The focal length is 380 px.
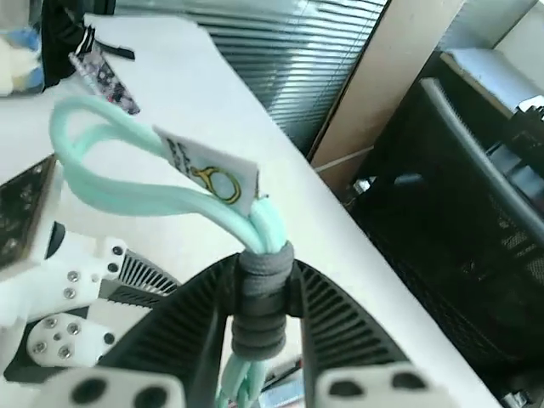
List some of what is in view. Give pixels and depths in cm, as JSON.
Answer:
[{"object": "small tag", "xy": [207, 170], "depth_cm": 11.1}]

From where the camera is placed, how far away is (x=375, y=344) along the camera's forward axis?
9.0 cm

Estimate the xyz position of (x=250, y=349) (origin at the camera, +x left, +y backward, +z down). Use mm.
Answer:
(10, -129, 49)

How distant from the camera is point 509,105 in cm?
134.0

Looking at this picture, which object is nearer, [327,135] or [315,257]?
[315,257]

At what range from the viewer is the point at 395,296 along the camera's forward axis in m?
0.545

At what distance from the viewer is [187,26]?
2.456 ft

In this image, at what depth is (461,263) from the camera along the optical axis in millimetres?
623

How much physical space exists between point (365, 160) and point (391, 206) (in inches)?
38.28

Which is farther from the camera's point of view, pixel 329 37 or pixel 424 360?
pixel 329 37

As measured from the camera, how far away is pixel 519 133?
112.0 centimetres

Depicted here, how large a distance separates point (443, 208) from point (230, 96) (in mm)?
400

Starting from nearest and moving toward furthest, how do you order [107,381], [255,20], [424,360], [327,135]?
[107,381] → [424,360] → [255,20] → [327,135]

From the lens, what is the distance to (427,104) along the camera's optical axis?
1.820 ft

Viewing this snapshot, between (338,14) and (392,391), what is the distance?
3.648 feet

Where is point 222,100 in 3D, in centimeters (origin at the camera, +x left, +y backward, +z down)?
(9.8, -65.2, -17.7)

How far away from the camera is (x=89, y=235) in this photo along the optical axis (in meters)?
0.410

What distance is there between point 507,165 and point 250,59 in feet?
2.757
